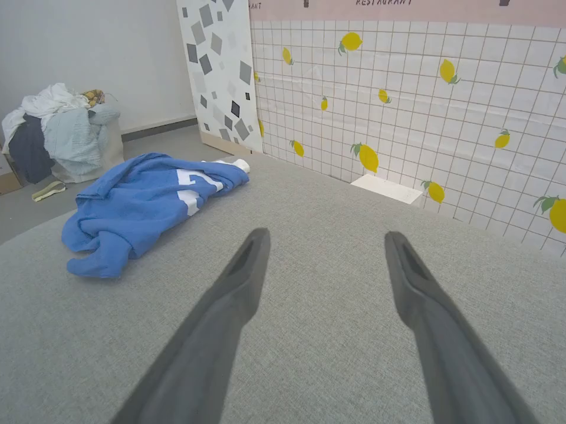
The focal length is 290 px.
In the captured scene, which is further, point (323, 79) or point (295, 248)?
point (323, 79)

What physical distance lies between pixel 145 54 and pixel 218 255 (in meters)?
1.710

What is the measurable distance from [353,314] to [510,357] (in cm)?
11.7

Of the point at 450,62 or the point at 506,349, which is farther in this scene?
the point at 450,62

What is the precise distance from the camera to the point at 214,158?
144.9 centimetres

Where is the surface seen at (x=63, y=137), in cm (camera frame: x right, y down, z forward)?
(-83.5, -28.6, 118.2)

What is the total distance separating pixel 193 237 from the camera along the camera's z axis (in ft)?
1.156

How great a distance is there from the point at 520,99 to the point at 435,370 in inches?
29.41

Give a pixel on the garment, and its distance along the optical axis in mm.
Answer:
(140, 206), 367 mm

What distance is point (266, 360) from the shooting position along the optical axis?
8.43 inches

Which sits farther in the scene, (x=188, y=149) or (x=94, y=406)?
(x=188, y=149)

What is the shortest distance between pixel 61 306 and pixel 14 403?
9.1cm

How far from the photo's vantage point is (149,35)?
158.9cm

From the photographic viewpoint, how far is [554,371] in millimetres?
177

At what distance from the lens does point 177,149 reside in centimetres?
158.0

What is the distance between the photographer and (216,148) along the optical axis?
5.078 feet

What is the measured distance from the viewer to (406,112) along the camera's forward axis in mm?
760

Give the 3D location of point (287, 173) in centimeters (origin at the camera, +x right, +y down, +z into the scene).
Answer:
(0.9, -6.6, 50.1)
